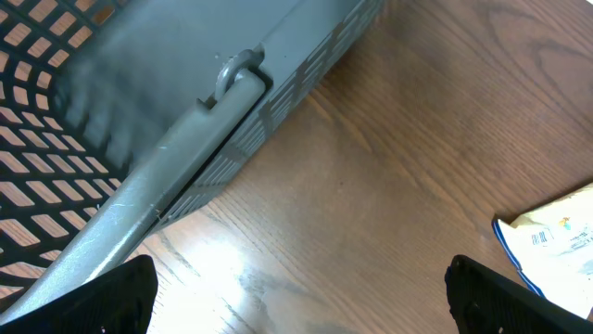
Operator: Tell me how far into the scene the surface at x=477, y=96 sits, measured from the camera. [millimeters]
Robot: Estimated at 387 millimeters.
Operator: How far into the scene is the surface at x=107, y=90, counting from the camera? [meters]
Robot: Roughly 0.365 meters.
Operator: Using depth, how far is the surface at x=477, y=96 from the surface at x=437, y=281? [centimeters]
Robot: Close to 24.0 centimeters.
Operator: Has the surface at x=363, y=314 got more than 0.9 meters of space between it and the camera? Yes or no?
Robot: no
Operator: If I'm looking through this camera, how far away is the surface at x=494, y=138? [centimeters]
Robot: Somewhere near 38.4 centimeters.
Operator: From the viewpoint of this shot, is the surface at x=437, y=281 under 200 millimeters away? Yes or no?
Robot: no
